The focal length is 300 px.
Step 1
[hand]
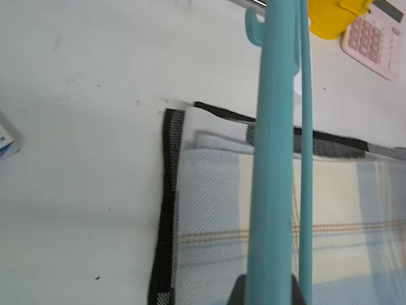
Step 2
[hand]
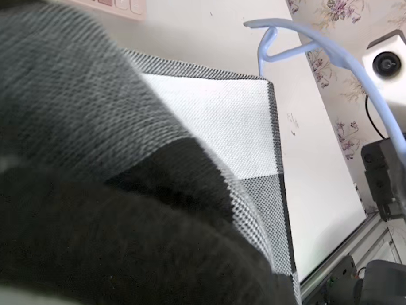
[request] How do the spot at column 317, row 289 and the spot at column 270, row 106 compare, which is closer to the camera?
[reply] the spot at column 270, row 106
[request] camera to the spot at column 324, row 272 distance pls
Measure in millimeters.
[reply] roughly 549 mm
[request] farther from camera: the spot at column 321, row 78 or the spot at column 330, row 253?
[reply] the spot at column 321, row 78
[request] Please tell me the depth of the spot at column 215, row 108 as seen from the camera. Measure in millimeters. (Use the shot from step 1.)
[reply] roughly 330 mm
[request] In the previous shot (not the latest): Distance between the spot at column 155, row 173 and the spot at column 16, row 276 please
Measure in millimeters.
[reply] roughly 113 mm
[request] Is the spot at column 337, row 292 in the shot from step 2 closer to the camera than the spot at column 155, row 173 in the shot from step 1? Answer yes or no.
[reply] no
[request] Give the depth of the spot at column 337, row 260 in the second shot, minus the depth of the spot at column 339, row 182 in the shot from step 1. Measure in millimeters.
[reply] 267 mm
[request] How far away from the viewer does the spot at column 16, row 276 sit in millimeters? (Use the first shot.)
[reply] roughly 251 mm
